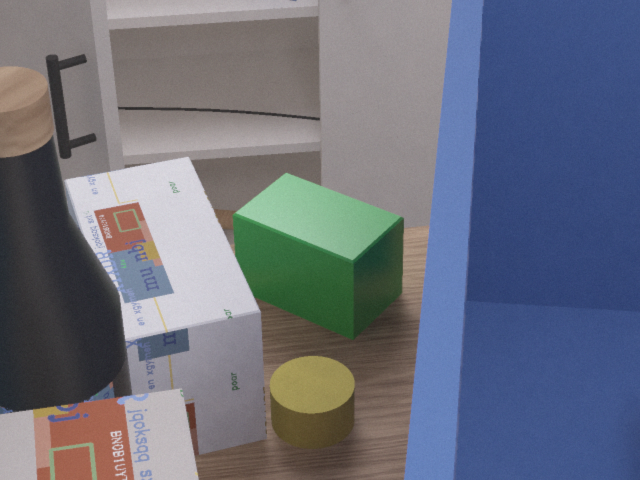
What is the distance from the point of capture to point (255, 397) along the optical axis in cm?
65.4

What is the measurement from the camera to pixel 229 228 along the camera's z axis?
1881 mm

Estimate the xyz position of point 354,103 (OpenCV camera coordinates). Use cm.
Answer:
(4.0, -15.8, 168.3)

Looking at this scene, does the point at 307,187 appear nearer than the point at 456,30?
No

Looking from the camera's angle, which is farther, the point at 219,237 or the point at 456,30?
the point at 219,237

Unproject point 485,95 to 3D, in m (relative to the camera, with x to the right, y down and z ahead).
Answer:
(0.077, -0.067, 0.674)

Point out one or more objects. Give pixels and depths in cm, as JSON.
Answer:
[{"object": "cylinder", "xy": [312, 402], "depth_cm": 65.9}, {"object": "box", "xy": [178, 296], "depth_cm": 63.4}]

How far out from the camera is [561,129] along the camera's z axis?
0.680m

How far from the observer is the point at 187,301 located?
631 millimetres

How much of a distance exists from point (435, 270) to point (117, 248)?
280mm

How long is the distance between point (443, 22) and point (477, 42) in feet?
3.706

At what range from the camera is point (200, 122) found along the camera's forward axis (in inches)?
69.50

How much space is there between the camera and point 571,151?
2.251ft

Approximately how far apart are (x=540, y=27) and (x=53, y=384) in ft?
0.910

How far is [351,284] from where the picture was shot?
70.5 centimetres

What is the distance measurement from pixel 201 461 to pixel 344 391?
0.072m

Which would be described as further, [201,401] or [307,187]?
[307,187]

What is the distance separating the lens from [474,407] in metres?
0.682
